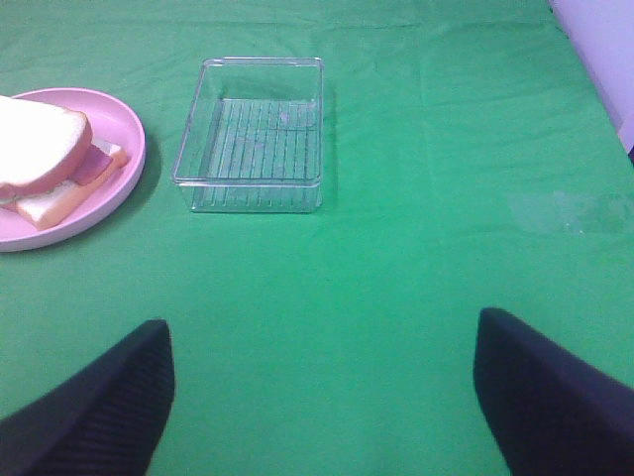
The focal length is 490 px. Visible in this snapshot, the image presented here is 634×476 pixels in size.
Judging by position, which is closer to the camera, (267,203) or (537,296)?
(537,296)

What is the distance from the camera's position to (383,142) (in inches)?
20.58

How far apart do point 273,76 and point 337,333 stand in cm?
32.0

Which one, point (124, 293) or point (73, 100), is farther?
point (73, 100)

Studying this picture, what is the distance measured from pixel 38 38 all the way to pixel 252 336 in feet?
1.726

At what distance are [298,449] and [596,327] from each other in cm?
24.3

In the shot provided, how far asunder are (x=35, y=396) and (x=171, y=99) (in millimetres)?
342

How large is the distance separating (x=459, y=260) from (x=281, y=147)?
21.5 centimetres

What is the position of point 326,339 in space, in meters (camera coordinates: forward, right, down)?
(0.381, 0.007, 0.092)

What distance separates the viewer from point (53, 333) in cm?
38.6

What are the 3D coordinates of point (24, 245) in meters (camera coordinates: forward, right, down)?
(0.416, -0.244, 0.021)

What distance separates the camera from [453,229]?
1.467ft

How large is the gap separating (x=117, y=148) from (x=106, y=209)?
0.079 m

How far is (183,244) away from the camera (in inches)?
17.33

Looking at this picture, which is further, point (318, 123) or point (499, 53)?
point (499, 53)

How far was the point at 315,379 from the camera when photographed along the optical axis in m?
0.361

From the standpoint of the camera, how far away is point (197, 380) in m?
0.362

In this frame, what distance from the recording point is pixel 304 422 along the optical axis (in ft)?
1.122

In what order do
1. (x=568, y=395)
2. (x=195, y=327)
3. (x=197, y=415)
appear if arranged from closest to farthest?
(x=568, y=395) < (x=197, y=415) < (x=195, y=327)

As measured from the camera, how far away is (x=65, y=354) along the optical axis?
1.233 ft

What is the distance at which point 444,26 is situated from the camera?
663mm

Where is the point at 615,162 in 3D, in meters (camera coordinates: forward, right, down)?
(0.499, 0.297, -0.058)

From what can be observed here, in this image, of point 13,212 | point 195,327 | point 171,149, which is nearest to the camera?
point 195,327
